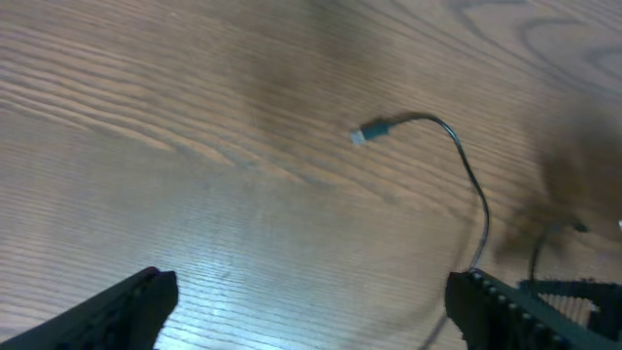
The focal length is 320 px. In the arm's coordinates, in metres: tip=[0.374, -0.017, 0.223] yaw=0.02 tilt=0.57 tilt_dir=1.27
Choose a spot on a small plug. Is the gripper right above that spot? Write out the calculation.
Small plug: pixel (372, 129)
Spot straight below the gripper: (267, 227)
Gap right in the picture: about 0.113 m
Gap up in the picture: about 0.105 m
Picture right, in the arm's axes = (cos(yaw), sin(yaw)) = (cos(0.02), sin(0.02)) = (1.000, 0.020)
Picture up, in the arm's axes = (-sin(yaw), cos(yaw)) = (-0.020, 1.000)
Move = gap right * picture right + gap up * picture up = 0.113 * (1.000, 0.020) + 0.105 * (-0.020, 1.000) = (0.111, 0.107) m
New position = tip + move = (0.374, -0.017) + (0.111, 0.107) = (0.485, 0.090) m
Length of the move = sqrt(0.111^2 + 0.107^2) = 0.154 m
Lined up (within 0.02 m)? 0.154 >= 0.02, so no
